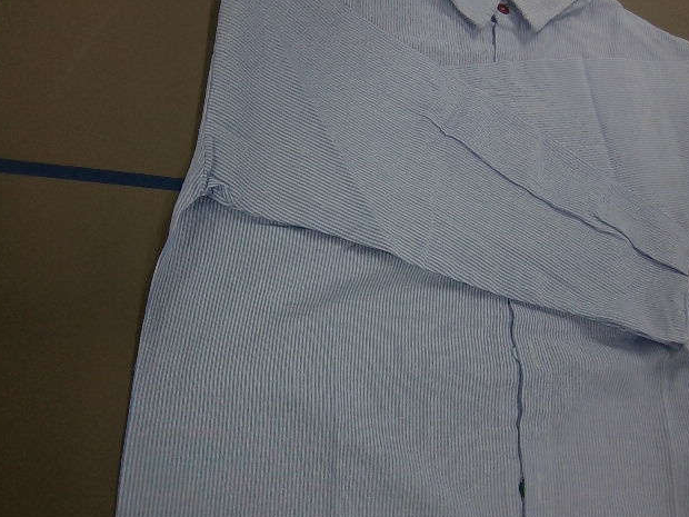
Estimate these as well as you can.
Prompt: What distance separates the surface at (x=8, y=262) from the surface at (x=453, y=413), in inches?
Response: Straight line: 12.2 inches.

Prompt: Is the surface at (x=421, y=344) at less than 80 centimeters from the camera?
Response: Yes

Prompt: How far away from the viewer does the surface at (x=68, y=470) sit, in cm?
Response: 29.9 centimeters or so.

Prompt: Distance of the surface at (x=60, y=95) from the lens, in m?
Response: Roughly 0.363 meters from the viewpoint.

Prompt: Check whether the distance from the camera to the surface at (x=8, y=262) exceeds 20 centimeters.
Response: Yes

